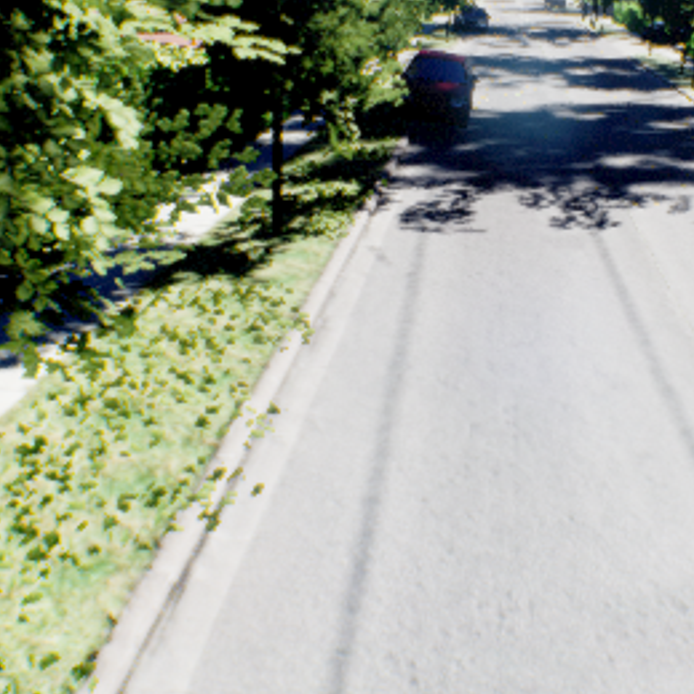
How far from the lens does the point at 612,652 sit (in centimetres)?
537

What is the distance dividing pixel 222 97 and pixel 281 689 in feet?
43.3

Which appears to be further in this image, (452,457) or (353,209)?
(353,209)

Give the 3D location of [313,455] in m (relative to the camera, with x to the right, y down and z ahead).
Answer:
(-0.22, 0.84, 7.57)

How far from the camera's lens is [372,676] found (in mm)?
5404

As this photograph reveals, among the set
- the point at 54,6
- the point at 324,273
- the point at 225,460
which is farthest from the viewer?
the point at 324,273

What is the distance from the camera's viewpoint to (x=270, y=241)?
12403mm

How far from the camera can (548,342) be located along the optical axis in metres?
9.37

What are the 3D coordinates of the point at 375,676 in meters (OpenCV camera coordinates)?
(0.22, 1.85, 5.40)

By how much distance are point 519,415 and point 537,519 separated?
155 centimetres

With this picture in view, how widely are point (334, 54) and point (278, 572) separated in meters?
7.71

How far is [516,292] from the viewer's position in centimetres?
1078

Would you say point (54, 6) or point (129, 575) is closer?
point (54, 6)

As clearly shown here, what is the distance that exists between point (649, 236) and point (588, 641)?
28.9 feet

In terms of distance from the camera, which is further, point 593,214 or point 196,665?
point 593,214

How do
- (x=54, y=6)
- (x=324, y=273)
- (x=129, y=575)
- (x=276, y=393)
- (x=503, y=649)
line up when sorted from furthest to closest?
(x=324, y=273) > (x=276, y=393) > (x=129, y=575) > (x=503, y=649) > (x=54, y=6)

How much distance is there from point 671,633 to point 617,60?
38884 mm

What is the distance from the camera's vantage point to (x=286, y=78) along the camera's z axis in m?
10.7

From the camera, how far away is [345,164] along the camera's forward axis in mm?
16836

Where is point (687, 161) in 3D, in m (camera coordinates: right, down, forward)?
(7.61, -4.13, 17.85)

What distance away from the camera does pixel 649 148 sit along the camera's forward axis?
19202mm

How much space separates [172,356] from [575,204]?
27.5ft

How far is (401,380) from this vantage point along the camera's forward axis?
8.71 m
